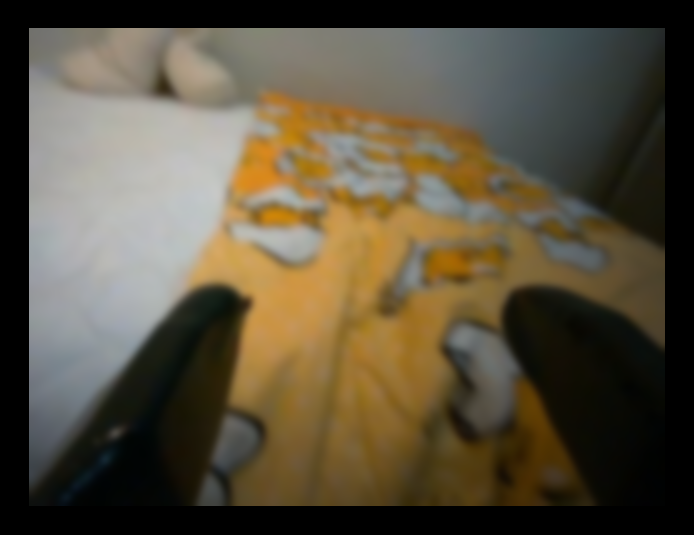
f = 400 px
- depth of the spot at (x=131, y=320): 37.6 cm
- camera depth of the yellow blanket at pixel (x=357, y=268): 45.7 cm
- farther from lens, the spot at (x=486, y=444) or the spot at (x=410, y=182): the spot at (x=410, y=182)
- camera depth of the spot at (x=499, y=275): 52.0 cm
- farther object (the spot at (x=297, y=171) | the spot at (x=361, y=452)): the spot at (x=297, y=171)
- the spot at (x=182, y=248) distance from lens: 49.0 cm
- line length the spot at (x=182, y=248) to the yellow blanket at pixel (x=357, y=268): 21.7 cm
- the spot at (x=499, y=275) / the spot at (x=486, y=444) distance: 22.8 cm
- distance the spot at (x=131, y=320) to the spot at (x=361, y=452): 24.2 cm
